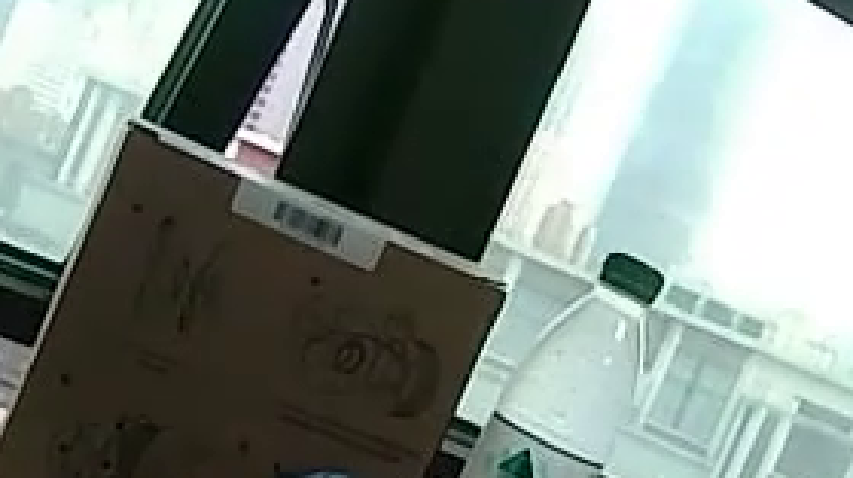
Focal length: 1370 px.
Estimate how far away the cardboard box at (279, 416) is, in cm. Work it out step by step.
Physical size ≈ 18.2 cm
Edges: (47, 317), (422, 477)
Apparent size = √((422 - 47)² + (477 - 317)²) = 408 px
Distance from the camera = focal length · physical size / apparent size = 1370 · 18.2 / 408 = 61.1 cm
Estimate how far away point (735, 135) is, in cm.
87.8
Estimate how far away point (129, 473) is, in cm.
59.7
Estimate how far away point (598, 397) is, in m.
0.677
